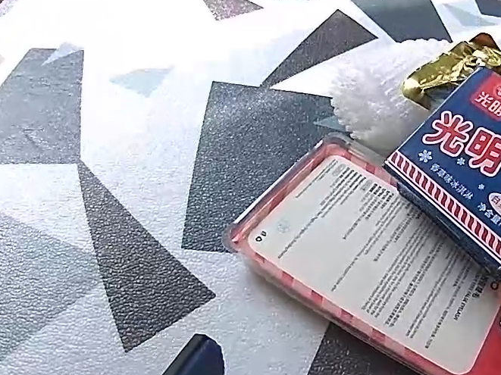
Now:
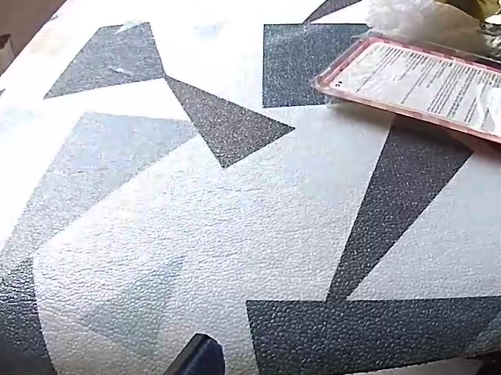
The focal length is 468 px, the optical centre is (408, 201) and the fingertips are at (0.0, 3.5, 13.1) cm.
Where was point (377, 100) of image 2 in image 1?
[303, 279]
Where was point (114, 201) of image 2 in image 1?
[7, 372]
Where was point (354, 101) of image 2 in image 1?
[273, 276]
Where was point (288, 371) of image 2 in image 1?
out of view
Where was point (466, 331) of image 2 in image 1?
out of view
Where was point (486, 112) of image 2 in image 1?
[440, 319]
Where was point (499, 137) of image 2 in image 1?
[446, 370]
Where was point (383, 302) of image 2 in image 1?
out of view
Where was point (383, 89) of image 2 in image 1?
[317, 256]
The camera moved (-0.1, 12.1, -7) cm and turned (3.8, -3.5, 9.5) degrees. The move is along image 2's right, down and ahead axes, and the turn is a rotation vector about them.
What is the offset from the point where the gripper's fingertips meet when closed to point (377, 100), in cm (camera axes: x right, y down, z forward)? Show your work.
In image 1: (303, 279)
Lens distortion: small
Without the rotation = (303, 279) rotated by (-3.8, 3.5, -9.5) degrees = (348, 324)
Parallax in y = 324 - 100 = 224 px
Pixels from centre = 324 - 201 = 123 px
Depth = (focal length * move down - pixels from centre * move ahead) / parallax = (468 * 12.1 - 123 * (-7)) / 224 = (5662.8 - (-861)) / 224 = 6523.8 / 224 = 29.1 cm
Right of the camera = (x - centre x) * depth / focal length = (377 - 408) * 29.1 / 468 = -1.9 cm
Down from the camera = (y - centre y) * depth / focal length = (100 - 201) * 29.1 / 468 = -6.3 cm
Offset = (right, down, depth) - fingertips = (-1.9, -6.3, 29.1) - (0.0, 3.5, 13.1) = (-1.9, -9.8, 16.0) cm
If I closed now, would that point be between the fingertips? no
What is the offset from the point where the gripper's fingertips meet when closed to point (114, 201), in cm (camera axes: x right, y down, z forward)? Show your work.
In image 1: (7, 372)
Lens distortion: too large to triangulate
Estimated depth: about 22.3 cm
Right of the camera: about -16.3 cm
Down from the camera: about 0.0 cm
Offset = (right, down, depth) - fingertips = (-16.3, 0.0, 22.3) - (0.0, 3.5, 13.1) = (-16.3, -3.5, 9.2) cm
If I closed now, would that point be between the fingertips? no
